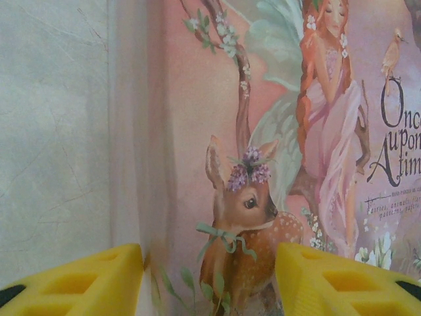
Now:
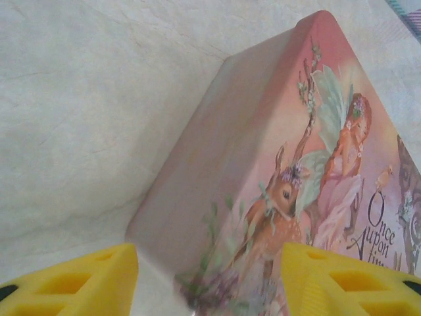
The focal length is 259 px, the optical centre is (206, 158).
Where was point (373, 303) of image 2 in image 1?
on the gripper
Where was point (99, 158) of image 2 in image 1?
[72, 207]
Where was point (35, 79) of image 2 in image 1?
out of view
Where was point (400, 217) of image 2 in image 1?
out of view
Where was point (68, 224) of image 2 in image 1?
hidden
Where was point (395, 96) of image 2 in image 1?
out of view
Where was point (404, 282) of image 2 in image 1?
on the gripper
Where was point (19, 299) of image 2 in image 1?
on the gripper
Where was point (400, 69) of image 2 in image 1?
out of view
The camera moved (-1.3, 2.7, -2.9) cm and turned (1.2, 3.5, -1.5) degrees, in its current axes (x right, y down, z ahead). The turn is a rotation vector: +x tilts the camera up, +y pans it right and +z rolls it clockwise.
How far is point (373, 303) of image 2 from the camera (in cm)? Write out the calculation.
Same point in image 1: it moves with the camera, so can't triangulate
Depth ≈ 5.7 cm
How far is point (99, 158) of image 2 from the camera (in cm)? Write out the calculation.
Same point in image 1: (72, 207)
Lens distortion: small
Corrected for the turn = (72, 207) rotated by (-1.2, -3.5, 1.5) degrees = (49, 211)
Parallax in y = 211 - 158 = 53 px
Pixels from centre = 211 - 158 = 53 px
Depth = (focal length * move down - pixels from centre * move ahead) / parallax = (259 * 2.7 - 53 * (-2.9)) / 53 = (699.3 - (-153.7)) / 53 = 853 / 53 = 16.1 cm
